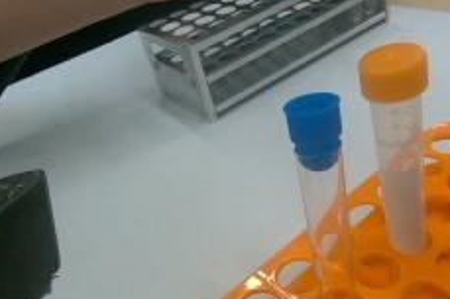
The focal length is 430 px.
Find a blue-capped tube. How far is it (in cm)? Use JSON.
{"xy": [313, 111], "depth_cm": 12.2}
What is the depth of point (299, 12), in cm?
42.1
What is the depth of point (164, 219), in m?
0.303
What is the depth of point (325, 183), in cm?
13.3
